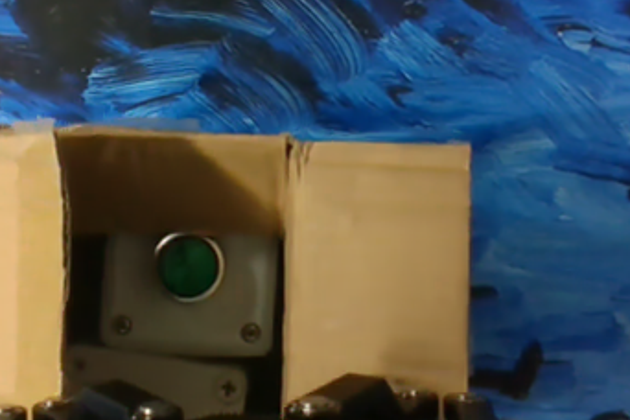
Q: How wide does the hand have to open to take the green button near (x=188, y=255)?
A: About 2.4 cm.
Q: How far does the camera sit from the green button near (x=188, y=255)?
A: 33.1 cm, roughly.
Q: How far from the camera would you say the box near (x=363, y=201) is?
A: Roughly 26.7 cm from the viewpoint.
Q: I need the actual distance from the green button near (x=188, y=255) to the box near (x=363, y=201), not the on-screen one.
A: Around 9.2 cm, point to point.
